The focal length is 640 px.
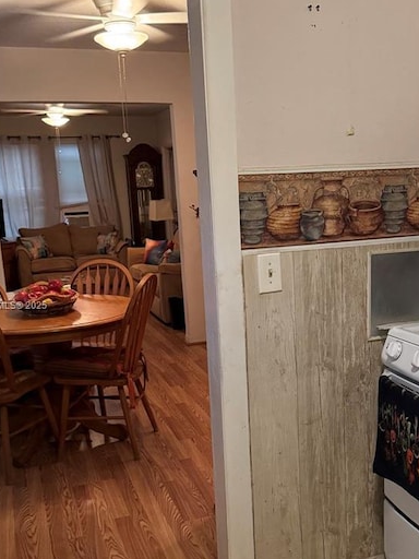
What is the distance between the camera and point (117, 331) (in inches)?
136

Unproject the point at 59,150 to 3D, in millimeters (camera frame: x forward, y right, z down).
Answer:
(9933, -2261, -1953)

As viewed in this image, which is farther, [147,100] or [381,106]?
[147,100]

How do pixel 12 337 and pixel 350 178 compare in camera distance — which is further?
pixel 12 337

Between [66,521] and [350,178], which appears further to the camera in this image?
[66,521]

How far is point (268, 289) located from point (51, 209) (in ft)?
27.7

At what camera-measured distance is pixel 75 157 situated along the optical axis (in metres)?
10.0

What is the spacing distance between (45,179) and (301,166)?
27.7 ft

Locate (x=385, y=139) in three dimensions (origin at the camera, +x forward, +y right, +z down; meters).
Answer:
(2.08, 0.58, -0.46)

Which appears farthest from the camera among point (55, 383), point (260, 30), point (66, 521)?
point (55, 383)

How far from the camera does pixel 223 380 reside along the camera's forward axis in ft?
6.60

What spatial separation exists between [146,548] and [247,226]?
144 cm

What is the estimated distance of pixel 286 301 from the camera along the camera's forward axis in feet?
6.70

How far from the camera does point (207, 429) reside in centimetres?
377

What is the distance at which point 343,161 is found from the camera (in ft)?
6.72

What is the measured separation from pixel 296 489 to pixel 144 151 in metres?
8.10

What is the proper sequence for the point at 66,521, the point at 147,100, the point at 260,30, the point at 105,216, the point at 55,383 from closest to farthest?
the point at 260,30 → the point at 66,521 → the point at 55,383 → the point at 147,100 → the point at 105,216

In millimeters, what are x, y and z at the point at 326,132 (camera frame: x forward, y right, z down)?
(2016, 373, -464)

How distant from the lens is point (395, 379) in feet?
6.65

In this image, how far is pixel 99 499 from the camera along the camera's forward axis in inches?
118

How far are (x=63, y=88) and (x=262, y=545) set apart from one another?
4.30 meters

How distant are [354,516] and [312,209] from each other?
3.66ft

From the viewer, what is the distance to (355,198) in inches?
81.6
